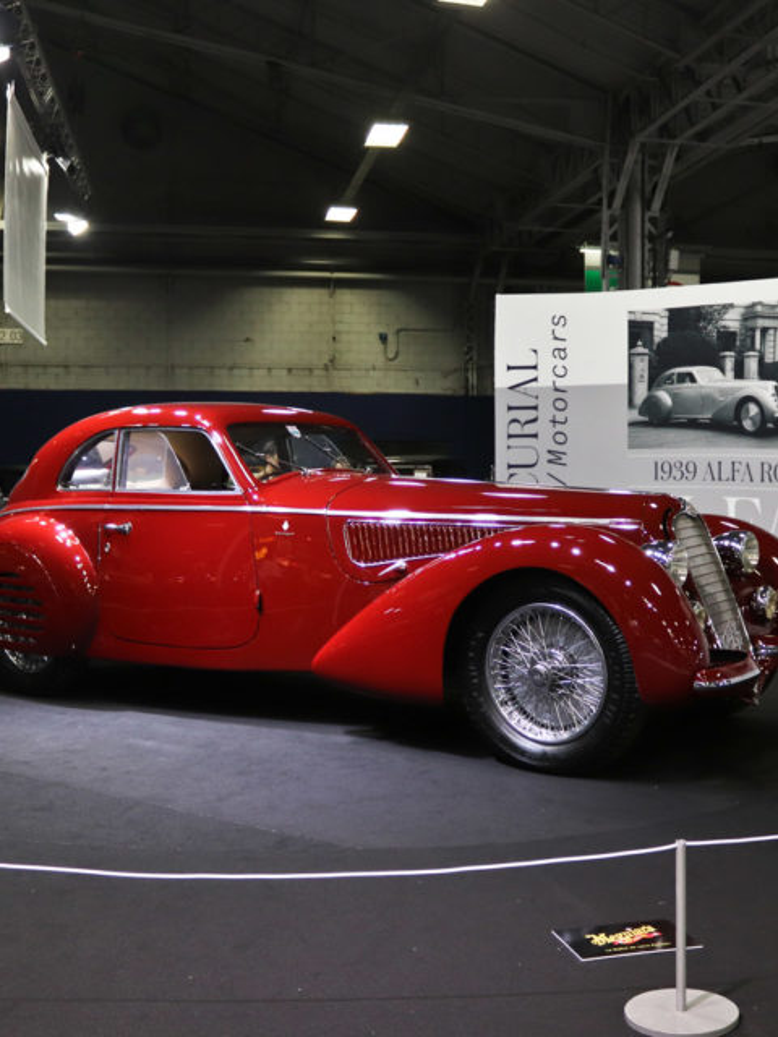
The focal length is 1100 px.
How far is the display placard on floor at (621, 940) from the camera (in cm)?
259.6
